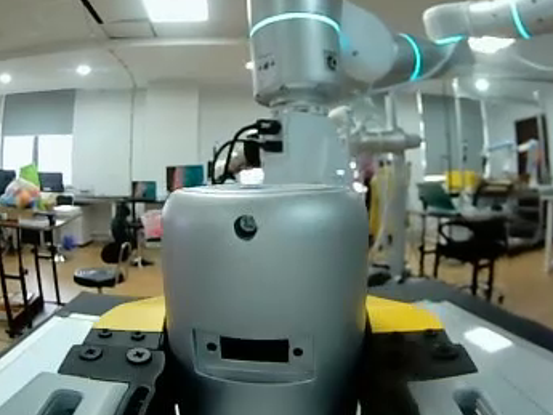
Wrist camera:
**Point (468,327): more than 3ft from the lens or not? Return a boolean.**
False

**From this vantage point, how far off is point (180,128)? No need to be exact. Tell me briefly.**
Somewhere near 16ft.

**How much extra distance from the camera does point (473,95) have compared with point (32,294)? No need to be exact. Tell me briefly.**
Something like 7ft.

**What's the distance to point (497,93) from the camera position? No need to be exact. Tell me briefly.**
About 14ft.

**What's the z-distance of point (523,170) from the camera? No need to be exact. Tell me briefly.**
It's 15ft away.

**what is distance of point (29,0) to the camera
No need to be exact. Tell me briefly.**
I'd estimate 7ft.

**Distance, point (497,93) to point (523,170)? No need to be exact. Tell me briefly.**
4ft or so.

